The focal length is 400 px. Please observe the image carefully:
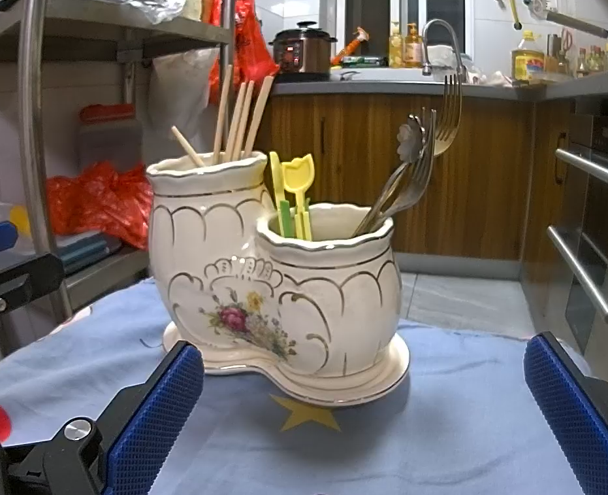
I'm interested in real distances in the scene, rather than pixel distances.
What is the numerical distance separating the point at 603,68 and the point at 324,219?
1709 mm

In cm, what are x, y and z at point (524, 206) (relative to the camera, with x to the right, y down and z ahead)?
(84.5, -15.4, 138.5)

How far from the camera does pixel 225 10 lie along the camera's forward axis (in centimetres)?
82.9

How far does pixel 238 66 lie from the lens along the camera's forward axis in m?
1.356

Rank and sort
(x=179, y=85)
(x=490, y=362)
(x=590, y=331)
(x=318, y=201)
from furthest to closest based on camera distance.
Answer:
1. (x=318, y=201)
2. (x=179, y=85)
3. (x=590, y=331)
4. (x=490, y=362)

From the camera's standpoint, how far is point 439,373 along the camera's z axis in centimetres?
26.7

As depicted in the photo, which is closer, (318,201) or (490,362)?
(490,362)

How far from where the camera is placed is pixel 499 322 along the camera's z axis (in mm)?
1237

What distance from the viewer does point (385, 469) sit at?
0.194m

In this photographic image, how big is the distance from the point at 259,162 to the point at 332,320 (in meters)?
0.106

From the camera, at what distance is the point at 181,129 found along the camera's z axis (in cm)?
114.2

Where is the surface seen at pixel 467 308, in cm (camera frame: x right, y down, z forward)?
(57.6, 22.4, 134.1)

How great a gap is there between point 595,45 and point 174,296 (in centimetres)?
186.5

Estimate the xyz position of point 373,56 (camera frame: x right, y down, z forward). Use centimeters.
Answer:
(35.7, -104.4, 200.6)

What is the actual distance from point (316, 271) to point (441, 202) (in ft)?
4.623

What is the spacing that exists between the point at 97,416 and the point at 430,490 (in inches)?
8.37

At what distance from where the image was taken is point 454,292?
1457mm

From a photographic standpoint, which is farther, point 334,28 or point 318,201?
point 334,28

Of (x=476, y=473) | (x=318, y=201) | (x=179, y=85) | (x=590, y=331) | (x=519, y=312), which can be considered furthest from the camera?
(x=318, y=201)

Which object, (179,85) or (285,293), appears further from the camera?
(179,85)

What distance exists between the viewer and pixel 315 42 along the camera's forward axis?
5.285 feet

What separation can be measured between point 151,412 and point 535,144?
1514 mm

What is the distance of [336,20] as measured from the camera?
2.026 m
